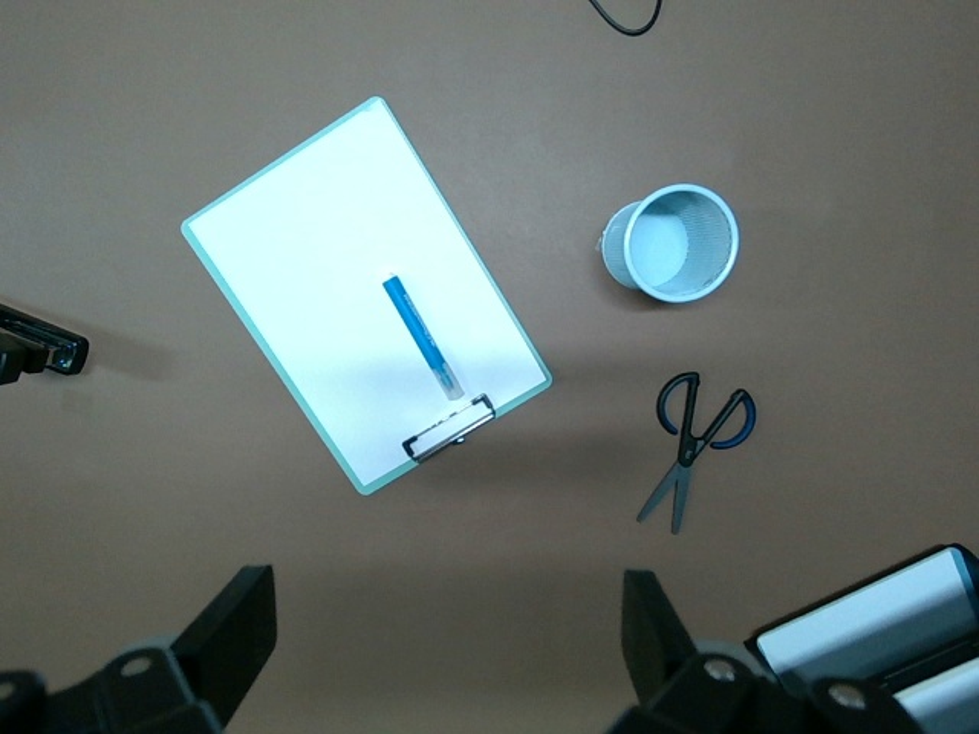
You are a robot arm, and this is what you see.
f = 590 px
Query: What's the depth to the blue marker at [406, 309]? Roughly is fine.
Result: 55 centimeters
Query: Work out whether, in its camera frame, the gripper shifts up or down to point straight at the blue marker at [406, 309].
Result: Up
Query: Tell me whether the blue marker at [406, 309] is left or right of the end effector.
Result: Left
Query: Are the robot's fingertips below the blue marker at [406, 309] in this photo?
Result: Yes
